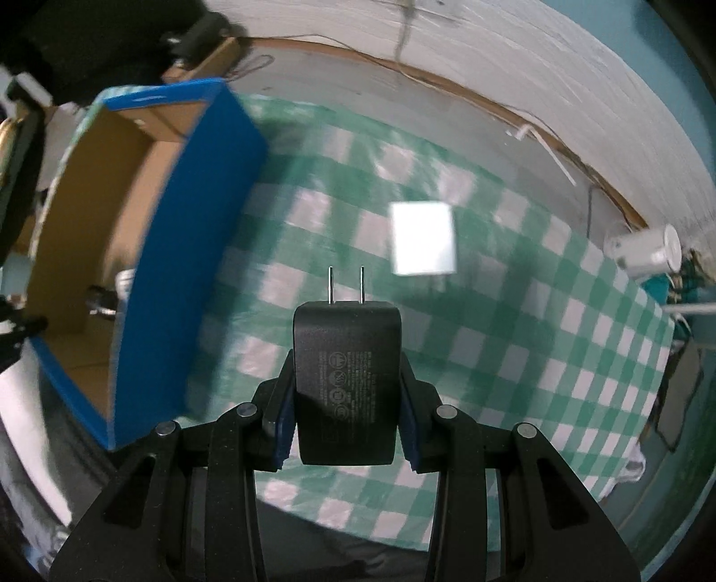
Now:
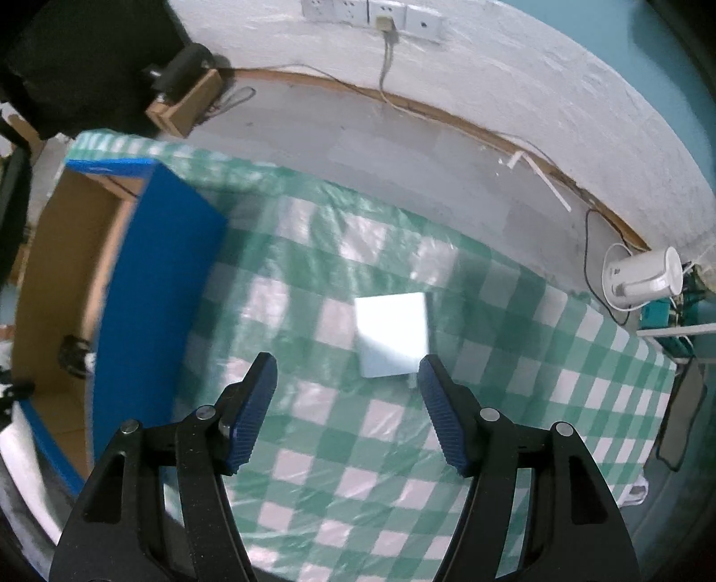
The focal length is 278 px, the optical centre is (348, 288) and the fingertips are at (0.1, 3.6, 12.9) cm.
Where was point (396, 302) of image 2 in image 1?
[427, 210]
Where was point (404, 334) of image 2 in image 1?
[432, 239]
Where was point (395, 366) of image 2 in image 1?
[425, 267]
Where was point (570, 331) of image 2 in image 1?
[575, 262]
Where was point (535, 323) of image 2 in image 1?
[544, 248]
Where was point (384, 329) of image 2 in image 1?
[417, 231]
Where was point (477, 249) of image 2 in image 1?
[492, 179]
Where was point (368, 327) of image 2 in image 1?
[403, 228]
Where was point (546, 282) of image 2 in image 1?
[551, 213]
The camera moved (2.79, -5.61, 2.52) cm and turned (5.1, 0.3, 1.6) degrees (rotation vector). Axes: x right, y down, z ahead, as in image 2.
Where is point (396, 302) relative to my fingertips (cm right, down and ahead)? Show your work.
Match in image 1: (427, 210)
Lens distortion: too large to triangulate
Depth by eye ~ 19.2 cm
Right of the camera = (x - centre x) * depth / focal length = (396 - 348) * 19.2 / 278 = 3.3 cm
Down from the camera = (y - centre y) * depth / focal length = (302 - 288) * 19.2 / 278 = 1.0 cm
From the fingertips = (right, down, depth) - fingertips = (3.3, 1.0, 19.2) - (0.1, 3.6, 12.9) = (3.2, -2.6, 6.3) cm
Between the fingers? no
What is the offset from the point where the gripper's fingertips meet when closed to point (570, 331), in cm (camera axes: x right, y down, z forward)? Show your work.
Match in image 1: (575, 262)
Lens distortion: too large to triangulate
Depth by eye ~ 19.4 cm
Right of the camera ~ 20.6 cm
Down from the camera ~ 4.0 cm
From the fingertips = (right, down, depth) - fingertips = (20.6, 4.0, 19.4) - (0.1, 3.6, 12.9) = (20.5, 0.4, 6.5) cm
Between the fingers? no
